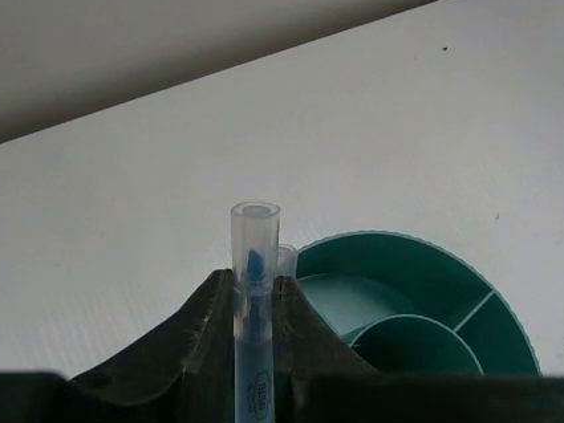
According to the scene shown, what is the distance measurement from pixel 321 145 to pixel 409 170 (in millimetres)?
65

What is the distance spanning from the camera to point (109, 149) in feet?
1.107

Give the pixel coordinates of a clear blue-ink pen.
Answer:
(255, 236)

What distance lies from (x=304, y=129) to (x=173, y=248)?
0.126m

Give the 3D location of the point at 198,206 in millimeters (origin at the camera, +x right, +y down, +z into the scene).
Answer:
(-54, -3, 333)

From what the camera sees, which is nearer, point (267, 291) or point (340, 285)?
point (267, 291)

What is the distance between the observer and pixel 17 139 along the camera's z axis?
330 mm

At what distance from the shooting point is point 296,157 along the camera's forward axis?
14.18 inches

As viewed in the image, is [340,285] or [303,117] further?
[303,117]

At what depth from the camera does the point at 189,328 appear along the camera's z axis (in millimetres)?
100

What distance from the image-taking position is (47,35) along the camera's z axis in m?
0.288

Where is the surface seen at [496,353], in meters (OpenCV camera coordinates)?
(0.104, 0.069, 0.250)

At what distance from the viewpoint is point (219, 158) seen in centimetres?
34.9

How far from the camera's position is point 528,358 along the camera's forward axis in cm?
23.4

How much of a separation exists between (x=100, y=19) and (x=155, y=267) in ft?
0.486

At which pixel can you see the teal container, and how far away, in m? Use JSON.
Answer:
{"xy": [437, 271], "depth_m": 0.257}

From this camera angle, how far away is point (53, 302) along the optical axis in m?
0.295

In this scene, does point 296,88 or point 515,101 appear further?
point 515,101

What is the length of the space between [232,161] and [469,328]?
181 millimetres
